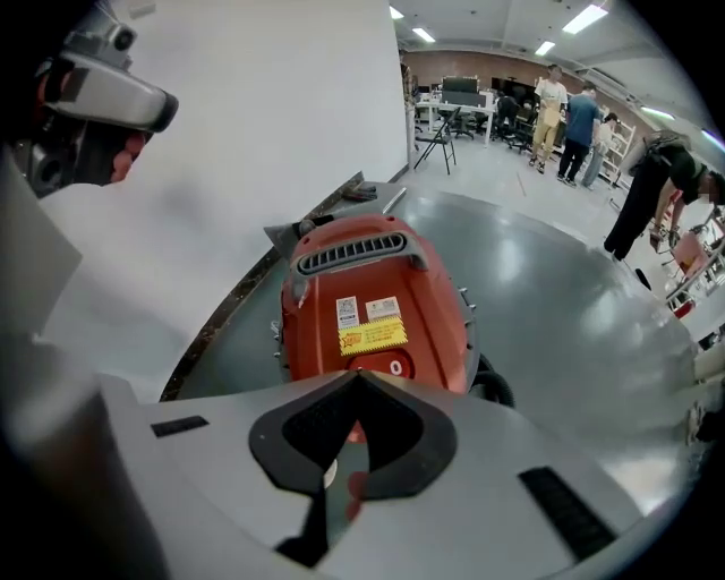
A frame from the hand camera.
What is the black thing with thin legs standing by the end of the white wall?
It is a folding chair.
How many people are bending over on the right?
Just one.
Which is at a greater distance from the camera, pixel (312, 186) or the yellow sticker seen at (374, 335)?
pixel (312, 186)
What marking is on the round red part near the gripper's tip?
It is marked with a white "0".
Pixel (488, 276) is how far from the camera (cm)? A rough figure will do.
61
